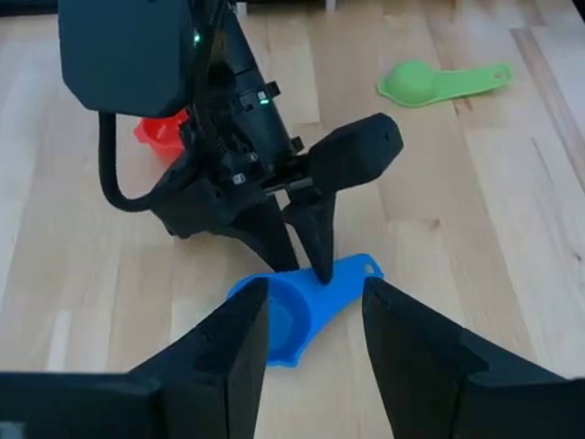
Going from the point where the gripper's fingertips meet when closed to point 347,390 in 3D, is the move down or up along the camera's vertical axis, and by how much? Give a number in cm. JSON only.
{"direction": "down", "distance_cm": 10.7}

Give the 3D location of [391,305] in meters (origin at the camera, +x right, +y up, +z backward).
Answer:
(0.022, -0.019, -0.087)

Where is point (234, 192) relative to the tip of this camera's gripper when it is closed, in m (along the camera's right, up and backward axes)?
(-0.042, 0.037, -0.131)

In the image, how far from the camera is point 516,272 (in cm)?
33.7

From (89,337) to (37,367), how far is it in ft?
0.141

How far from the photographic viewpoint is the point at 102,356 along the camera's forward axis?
29.8 cm

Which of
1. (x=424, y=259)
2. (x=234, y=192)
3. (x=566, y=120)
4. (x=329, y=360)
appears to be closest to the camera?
(x=234, y=192)

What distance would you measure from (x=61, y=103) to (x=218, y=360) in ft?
1.462

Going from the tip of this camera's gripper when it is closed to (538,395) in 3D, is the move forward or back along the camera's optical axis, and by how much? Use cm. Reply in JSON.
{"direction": "back", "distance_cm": 6.5}

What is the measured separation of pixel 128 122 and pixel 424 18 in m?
0.365

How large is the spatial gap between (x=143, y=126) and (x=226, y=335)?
323 millimetres

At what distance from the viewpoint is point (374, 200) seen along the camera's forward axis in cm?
36.5

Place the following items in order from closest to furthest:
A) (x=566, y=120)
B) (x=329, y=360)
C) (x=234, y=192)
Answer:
(x=234, y=192)
(x=329, y=360)
(x=566, y=120)

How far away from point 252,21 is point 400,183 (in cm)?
27.1

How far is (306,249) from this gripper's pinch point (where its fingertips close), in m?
0.188

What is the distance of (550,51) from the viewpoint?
0.460 meters

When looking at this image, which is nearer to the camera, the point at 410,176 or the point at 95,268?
the point at 95,268

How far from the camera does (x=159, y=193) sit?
241 millimetres

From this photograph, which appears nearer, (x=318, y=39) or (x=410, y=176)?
(x=410, y=176)

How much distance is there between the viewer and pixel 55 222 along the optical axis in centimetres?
34.8

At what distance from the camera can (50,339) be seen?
0.992 ft

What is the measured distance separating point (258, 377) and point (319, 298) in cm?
22.0

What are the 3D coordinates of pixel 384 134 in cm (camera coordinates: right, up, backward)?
(5.5, 5.1, -24.2)

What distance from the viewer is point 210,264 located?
334 millimetres

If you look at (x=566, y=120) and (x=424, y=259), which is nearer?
(x=424, y=259)

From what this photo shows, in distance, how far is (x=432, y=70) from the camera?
42.4 centimetres

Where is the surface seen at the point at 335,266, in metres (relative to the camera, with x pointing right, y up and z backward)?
(0.034, -0.038, -0.318)
